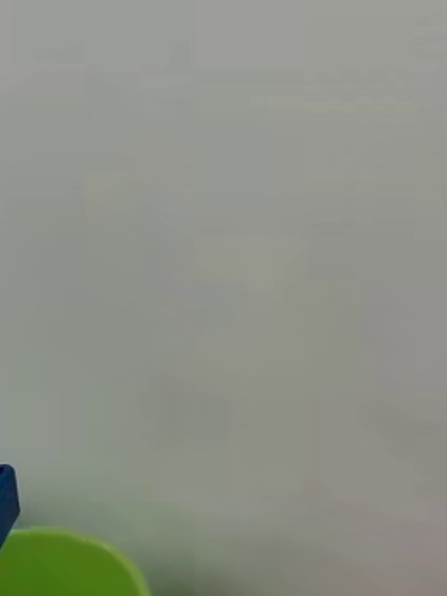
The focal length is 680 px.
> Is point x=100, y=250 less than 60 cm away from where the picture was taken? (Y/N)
Y.
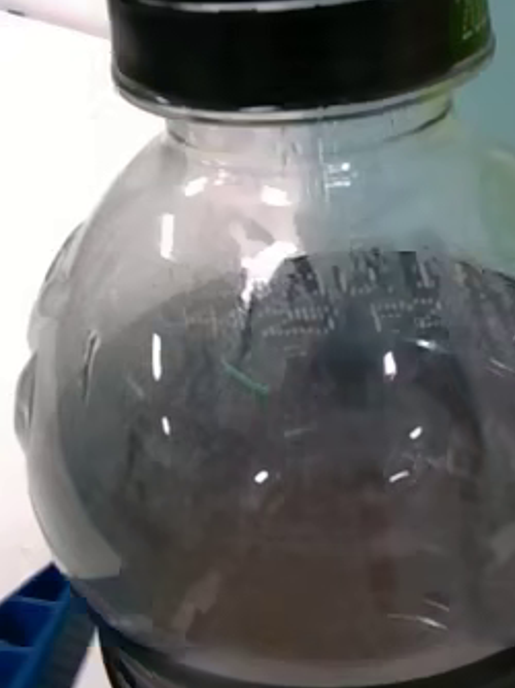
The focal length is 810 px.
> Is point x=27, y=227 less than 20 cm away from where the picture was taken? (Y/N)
N.
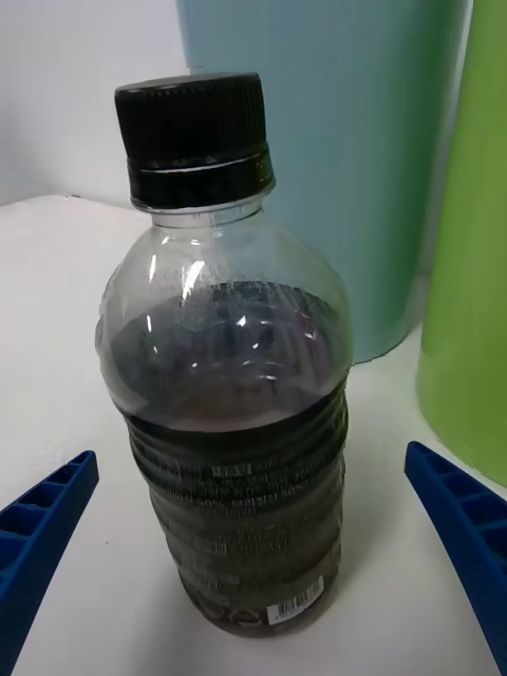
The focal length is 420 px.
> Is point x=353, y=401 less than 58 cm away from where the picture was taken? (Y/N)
Y.
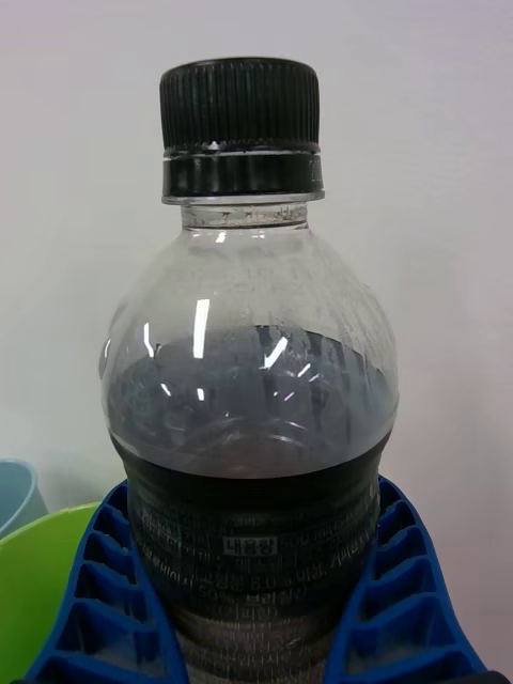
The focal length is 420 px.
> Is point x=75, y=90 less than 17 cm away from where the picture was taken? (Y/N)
N.
